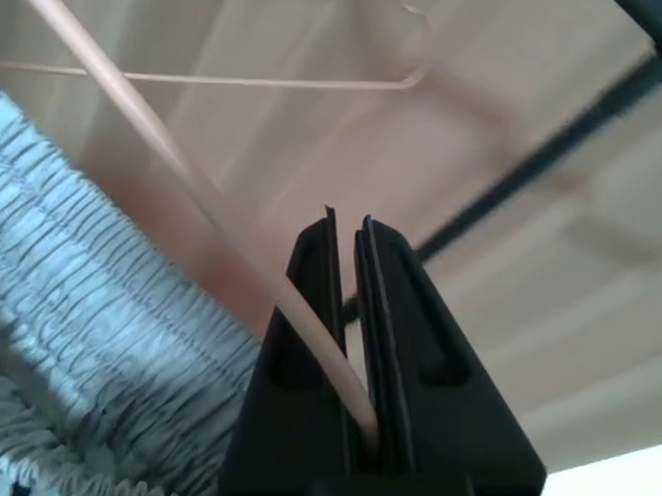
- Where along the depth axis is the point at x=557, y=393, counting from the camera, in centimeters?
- I'd estimate 97.8 cm.
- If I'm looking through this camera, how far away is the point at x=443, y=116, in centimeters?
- 57.8 cm.
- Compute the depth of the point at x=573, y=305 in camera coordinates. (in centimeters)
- Its depth is about 78.4 cm.
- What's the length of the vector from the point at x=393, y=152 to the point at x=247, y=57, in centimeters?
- It comes to 20.9 cm.
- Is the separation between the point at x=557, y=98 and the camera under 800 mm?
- yes
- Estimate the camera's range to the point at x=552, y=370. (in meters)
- Estimated at 0.920 m.
